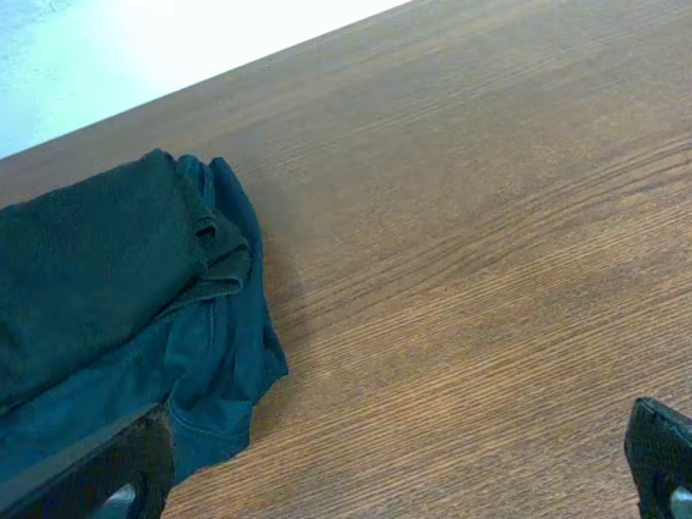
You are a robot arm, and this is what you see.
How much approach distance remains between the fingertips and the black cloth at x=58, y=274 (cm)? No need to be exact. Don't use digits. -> sixteen centimetres
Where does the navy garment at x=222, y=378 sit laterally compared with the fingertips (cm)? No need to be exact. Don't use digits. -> left nine centimetres
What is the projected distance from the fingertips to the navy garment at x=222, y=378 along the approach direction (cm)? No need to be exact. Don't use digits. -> eleven centimetres
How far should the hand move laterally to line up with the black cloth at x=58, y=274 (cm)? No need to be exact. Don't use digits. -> left twenty centimetres
